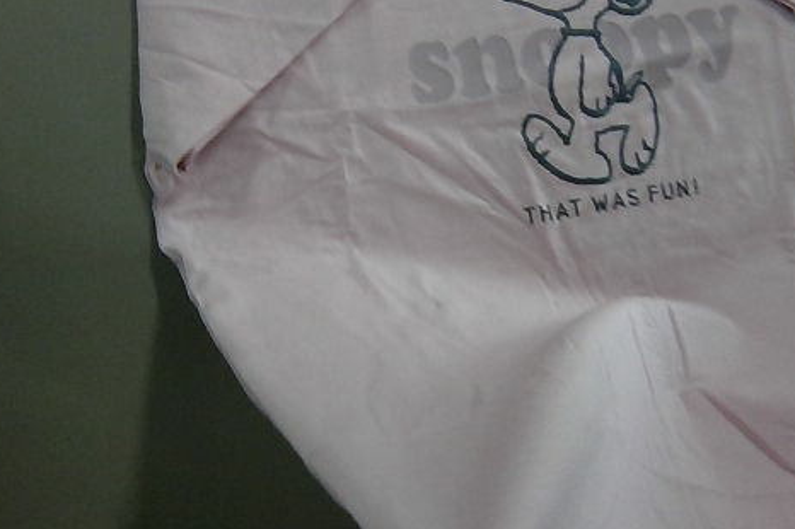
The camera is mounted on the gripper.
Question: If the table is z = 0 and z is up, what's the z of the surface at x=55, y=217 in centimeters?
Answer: About 0.0cm.

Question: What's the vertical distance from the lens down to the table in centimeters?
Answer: About 42.7cm.

